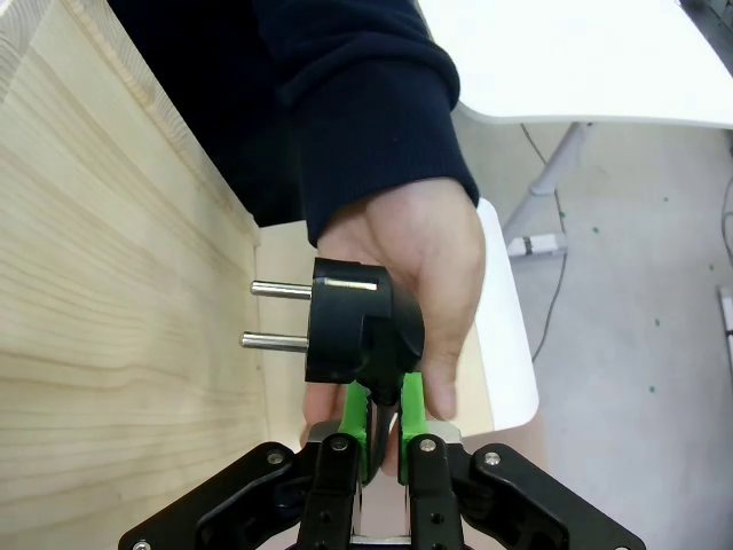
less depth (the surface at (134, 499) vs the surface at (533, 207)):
surface at (134, 499)
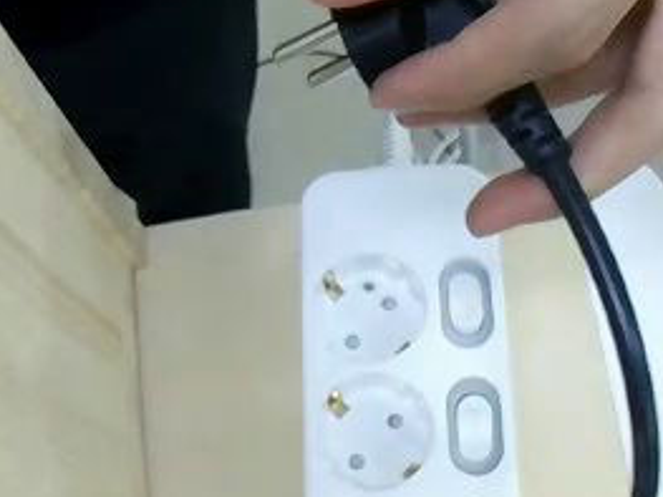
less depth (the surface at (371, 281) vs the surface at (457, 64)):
surface at (457, 64)
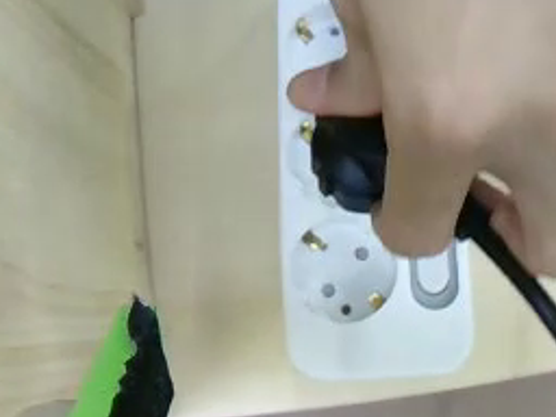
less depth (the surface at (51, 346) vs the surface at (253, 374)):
surface at (51, 346)
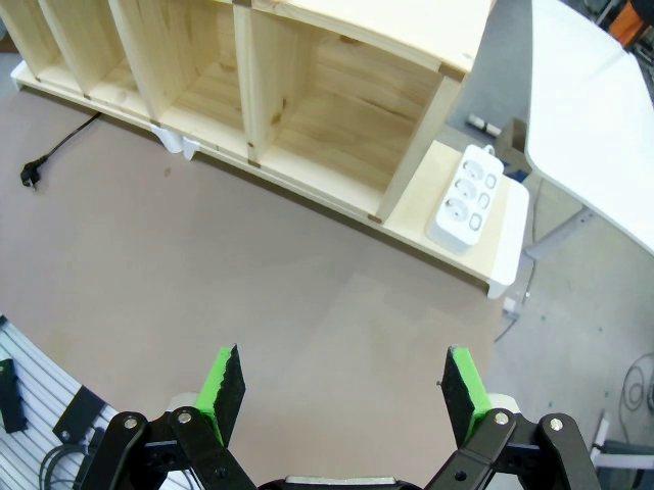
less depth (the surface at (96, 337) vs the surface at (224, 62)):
surface at (96, 337)
